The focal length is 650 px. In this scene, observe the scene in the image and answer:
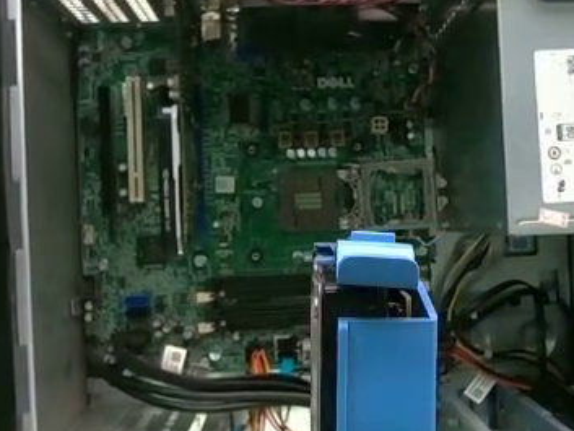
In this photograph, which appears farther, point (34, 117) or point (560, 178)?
point (34, 117)

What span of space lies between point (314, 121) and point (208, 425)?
0.705 ft

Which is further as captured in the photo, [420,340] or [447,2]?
[447,2]

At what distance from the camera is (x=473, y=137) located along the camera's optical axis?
36.5cm

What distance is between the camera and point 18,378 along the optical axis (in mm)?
304

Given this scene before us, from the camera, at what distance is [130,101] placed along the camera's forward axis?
1.452 feet

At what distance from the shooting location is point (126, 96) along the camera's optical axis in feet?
1.488

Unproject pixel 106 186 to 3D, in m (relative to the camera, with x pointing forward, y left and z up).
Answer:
(0.450, 0.123, 0.020)

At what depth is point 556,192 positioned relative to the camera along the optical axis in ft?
1.038

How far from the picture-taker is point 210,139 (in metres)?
0.456

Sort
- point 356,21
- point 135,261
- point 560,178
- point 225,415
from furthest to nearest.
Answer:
point 135,261 → point 225,415 → point 356,21 → point 560,178

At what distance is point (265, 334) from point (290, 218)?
3.24 inches

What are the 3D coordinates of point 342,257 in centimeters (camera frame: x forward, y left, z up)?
(13.4, -1.2, -0.9)

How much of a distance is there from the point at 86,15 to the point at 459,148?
0.256m

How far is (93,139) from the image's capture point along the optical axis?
1.491 feet

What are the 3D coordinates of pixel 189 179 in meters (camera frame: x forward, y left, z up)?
(0.400, 0.059, 0.022)

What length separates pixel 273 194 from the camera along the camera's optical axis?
456 mm

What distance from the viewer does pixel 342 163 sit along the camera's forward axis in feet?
1.494

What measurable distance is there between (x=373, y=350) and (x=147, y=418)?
0.326 meters

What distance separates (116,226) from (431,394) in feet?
1.177

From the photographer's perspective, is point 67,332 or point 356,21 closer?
point 356,21

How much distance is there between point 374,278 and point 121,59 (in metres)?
0.369

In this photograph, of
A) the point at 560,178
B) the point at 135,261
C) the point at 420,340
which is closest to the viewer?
the point at 420,340
